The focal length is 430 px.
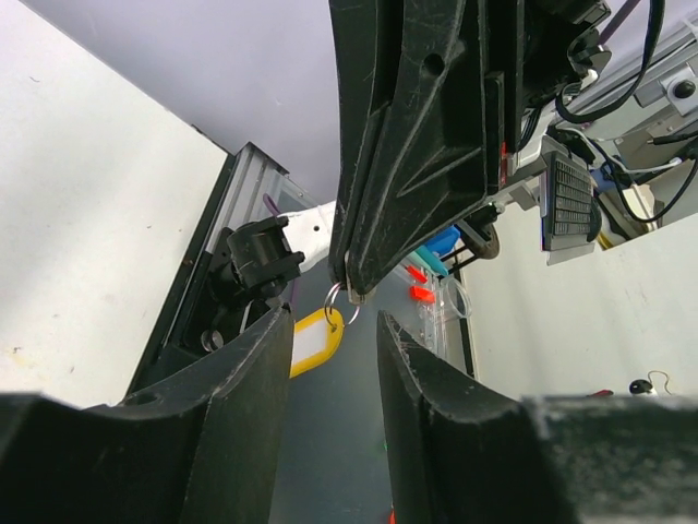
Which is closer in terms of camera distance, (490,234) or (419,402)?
(419,402)

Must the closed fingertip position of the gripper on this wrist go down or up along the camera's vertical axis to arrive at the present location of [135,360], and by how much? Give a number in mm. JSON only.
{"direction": "down", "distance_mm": 85}

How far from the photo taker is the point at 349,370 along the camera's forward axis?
2.315 ft

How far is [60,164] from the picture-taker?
19.61 inches

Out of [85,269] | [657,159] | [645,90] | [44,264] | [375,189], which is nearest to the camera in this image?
[375,189]

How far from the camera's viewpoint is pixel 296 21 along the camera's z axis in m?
0.599

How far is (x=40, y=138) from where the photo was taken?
494mm

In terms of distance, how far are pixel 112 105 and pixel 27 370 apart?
377mm

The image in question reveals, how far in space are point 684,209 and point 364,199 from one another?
3011mm

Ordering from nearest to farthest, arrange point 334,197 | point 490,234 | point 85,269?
1. point 85,269
2. point 334,197
3. point 490,234

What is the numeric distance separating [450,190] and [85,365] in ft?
1.361

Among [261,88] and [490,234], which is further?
[490,234]

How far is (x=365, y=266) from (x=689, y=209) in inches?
118.40

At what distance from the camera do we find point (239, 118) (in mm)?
721

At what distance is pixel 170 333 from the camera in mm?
508

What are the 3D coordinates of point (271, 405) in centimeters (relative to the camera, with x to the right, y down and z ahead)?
(-2.0, 3.7, 11.6)

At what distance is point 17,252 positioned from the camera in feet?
1.400

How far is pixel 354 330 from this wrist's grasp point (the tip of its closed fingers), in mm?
619

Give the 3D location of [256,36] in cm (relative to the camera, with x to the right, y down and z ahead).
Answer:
(-13.0, -33.4, 61.8)

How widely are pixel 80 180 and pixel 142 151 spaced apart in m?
0.108

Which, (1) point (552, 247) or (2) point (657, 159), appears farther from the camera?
(1) point (552, 247)

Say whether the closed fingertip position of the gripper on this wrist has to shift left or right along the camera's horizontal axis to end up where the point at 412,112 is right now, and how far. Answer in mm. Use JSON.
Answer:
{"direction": "right", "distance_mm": 27}

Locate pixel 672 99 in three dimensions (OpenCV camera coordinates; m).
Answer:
(0.448, -0.229, 0.583)

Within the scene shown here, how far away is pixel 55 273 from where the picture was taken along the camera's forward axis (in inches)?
17.46

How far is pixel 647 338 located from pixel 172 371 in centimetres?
226.8

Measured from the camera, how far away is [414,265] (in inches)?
40.05

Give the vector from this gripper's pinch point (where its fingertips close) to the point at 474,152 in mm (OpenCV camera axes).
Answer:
(56, -63, 22)
